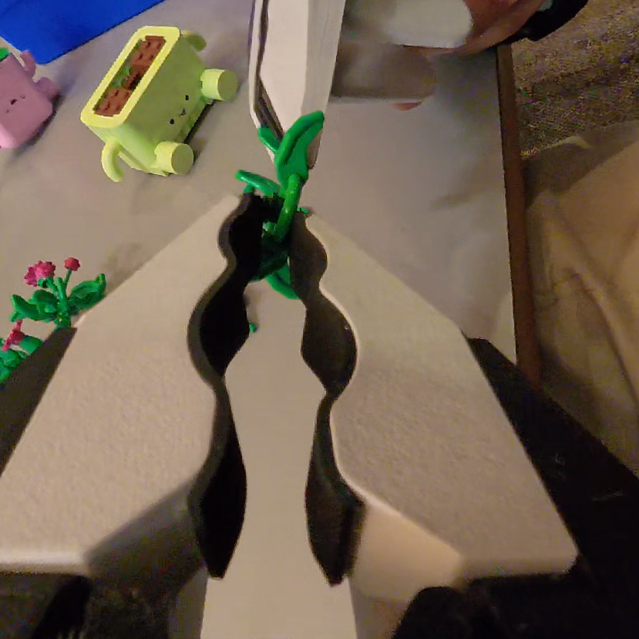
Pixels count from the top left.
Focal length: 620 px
<question>Which is farther out, the spot at (73, 116) or the spot at (117, 118)?</question>
<answer>The spot at (73, 116)</answer>
<question>Please verify whether the lens is less than 9 inches from the spot at (374, 310). (Y/N)</question>
<answer>Y</answer>
<question>Please tell me whether the spot at (635, 10) or the spot at (356, 19) is farther from the camera.</question>
<answer>The spot at (635, 10)</answer>
<question>Say how far the spot at (356, 19) is from the spot at (635, 10).</question>
<answer>44.6 inches</answer>
<question>What is the distance between the camera and the spot at (625, 521)?</question>
<answer>2.8 inches</answer>
